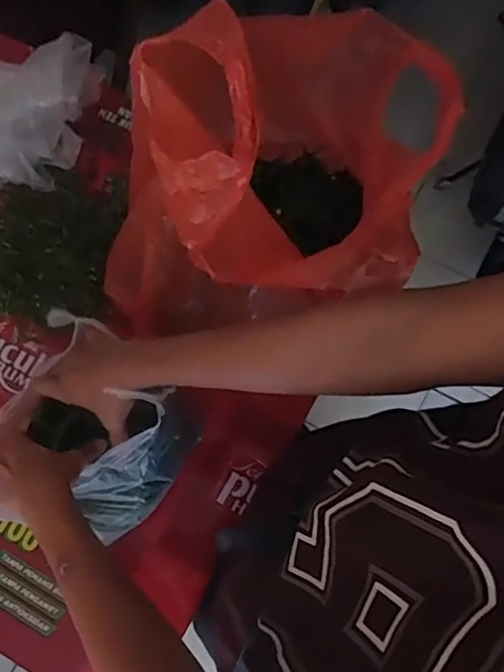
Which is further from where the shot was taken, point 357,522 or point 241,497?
point 241,497

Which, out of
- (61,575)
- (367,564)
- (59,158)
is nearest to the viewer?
(367,564)

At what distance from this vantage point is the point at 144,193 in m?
0.678

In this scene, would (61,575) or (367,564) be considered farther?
(61,575)

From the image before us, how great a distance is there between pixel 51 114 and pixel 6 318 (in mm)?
290

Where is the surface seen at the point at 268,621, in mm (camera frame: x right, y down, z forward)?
(11, 213, 390)

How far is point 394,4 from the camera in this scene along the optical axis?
1.801m

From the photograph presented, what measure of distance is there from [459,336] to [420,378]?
46 millimetres

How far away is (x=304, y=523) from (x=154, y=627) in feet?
0.500

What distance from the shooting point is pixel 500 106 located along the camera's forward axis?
5.637 feet

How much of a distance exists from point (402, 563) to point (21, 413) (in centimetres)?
46.0

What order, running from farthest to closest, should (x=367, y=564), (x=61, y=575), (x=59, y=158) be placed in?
(x=59, y=158) > (x=61, y=575) > (x=367, y=564)

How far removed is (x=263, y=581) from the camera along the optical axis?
43.0 cm

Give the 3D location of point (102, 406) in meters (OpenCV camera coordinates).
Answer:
(-0.165, 0.081, 0.585)

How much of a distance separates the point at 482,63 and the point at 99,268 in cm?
131.4

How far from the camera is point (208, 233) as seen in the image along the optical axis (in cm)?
52.7

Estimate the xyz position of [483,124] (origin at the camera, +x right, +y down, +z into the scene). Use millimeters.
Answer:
(590, -530, 1758)

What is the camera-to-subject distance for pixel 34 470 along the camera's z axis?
52.5 cm

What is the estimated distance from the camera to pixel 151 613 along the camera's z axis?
420 millimetres

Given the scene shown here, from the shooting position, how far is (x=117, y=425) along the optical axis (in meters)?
0.600

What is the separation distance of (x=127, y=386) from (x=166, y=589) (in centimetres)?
62.2

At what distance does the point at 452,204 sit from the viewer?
186.4 cm
